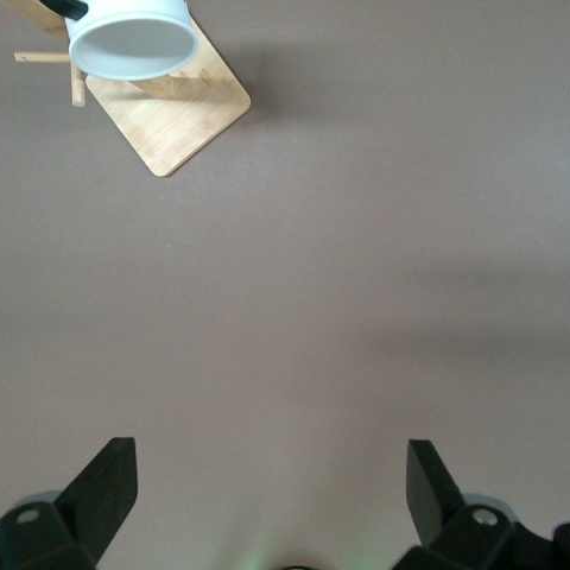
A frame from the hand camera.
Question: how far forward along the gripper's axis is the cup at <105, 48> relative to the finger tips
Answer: 0.193 metres

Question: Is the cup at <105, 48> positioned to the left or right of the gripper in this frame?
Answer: left

